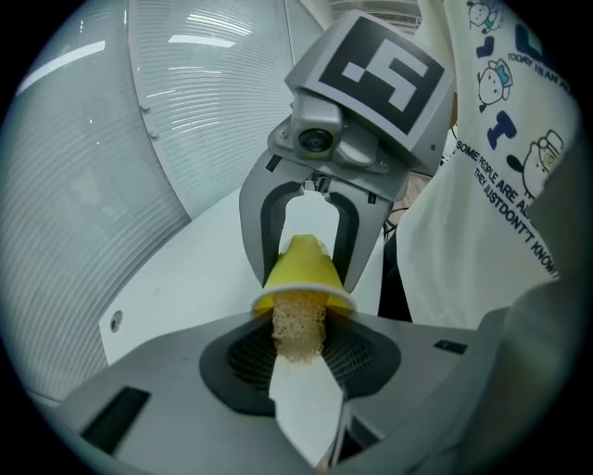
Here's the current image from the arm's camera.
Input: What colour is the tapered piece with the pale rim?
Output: Yellow
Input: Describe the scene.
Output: A fisheye view shows grey gripper parts with white tips around a yellow tapered piece and a tan, porous piece. Behind them are a white surface and ribbed translucent panels. On the right is white fabric printed with cartoon dogs and dark lettering.
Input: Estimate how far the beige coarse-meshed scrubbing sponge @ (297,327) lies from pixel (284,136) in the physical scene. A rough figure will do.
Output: About 13 centimeters.
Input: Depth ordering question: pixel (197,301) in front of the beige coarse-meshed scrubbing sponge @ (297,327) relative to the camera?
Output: no
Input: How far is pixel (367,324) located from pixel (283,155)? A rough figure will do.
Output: ~12 centimeters
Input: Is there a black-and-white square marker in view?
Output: Yes, there is.
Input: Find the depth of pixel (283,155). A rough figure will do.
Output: It's roughly 10 centimeters from the lens.
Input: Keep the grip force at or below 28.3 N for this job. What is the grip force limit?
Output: 28.3 N
